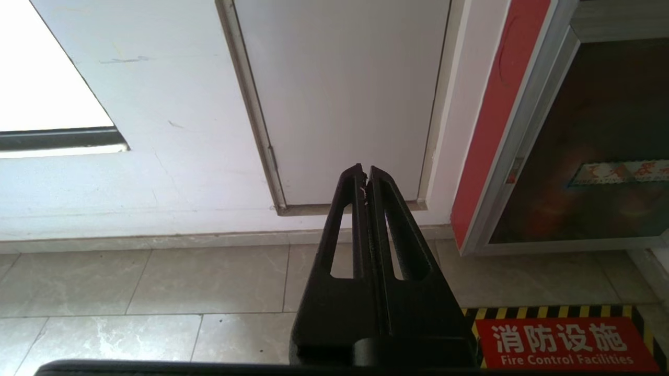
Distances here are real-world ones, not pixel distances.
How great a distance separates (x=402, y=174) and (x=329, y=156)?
272mm

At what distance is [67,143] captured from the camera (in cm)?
111.5

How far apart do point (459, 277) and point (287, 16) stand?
1069 millimetres

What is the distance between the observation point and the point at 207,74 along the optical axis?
89.3 cm

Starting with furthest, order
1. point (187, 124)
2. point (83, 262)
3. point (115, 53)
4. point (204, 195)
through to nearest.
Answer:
point (83, 262)
point (204, 195)
point (187, 124)
point (115, 53)

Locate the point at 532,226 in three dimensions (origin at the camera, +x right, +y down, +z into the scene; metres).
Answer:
(0.631, 0.119, 1.077)

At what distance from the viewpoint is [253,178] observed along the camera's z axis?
1179mm

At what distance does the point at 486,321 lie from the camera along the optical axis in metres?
1.183

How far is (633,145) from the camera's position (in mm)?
831

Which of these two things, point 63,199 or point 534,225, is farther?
point 63,199

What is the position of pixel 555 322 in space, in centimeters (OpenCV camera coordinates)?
(76.4, 46.2, 116.2)

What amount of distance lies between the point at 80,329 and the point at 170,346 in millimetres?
376

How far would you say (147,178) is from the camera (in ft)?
3.883

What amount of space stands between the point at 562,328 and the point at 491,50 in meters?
0.959

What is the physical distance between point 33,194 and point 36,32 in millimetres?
659

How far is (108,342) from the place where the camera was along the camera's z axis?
1.229 meters

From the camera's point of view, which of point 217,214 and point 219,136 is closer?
point 219,136

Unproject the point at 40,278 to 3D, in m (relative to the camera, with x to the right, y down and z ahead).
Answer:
(-1.242, 0.379, 1.420)

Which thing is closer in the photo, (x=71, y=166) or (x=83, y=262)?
(x=71, y=166)

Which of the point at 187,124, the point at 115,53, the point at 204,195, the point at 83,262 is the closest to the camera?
the point at 115,53

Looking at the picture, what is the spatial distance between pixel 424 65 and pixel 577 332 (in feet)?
3.379

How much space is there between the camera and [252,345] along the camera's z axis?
1.187 m

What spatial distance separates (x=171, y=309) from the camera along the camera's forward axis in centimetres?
129.5
